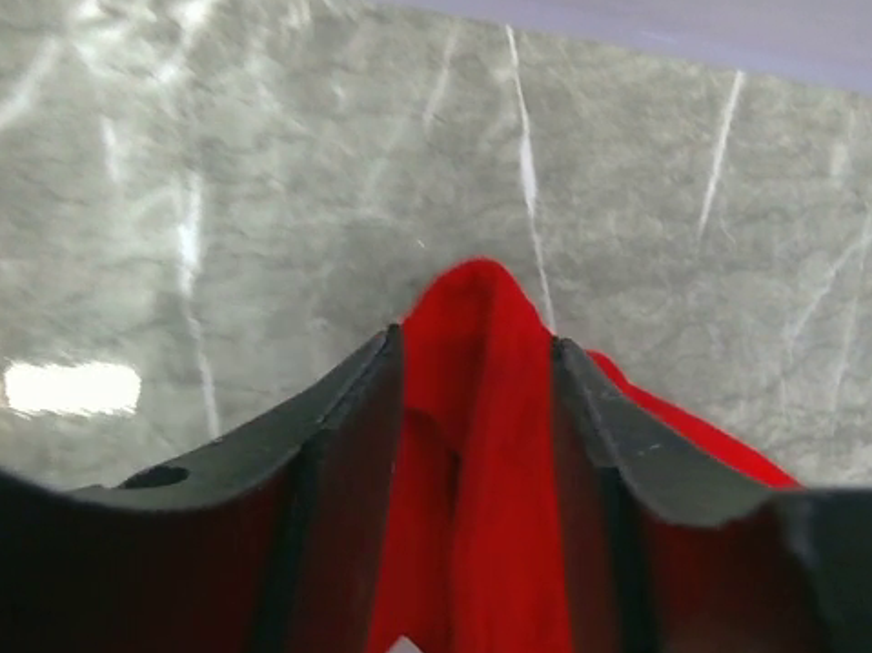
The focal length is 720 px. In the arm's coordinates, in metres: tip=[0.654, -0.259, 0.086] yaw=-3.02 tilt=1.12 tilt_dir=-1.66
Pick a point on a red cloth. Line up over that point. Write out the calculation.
Red cloth: pixel (472, 566)
Where the gripper would land: (408, 363)
Offset right in the image ≈ 0.018 m
Offset up in the image ≈ -0.053 m
Image right, in the arm's axes = (cos(yaw), sin(yaw)) = (cos(-3.02), sin(-3.02)) = (-0.993, -0.121)
Image up, in the arm's axes = (-sin(yaw), cos(yaw)) = (0.121, -0.993)
Move = offset right × image right + offset up × image up = 0.018 × (-0.993, -0.121) + (-0.053) × (0.121, -0.993) = (-0.024, 0.050) m
Target = tip + move = (0.654, -0.259) + (-0.024, 0.050) = (0.630, -0.209) m
Distance to move = √((-0.024)² + 0.050²) = 0.055 m
Already lined up (within 0.02 m)? 0.055 ≥ 0.02, so no
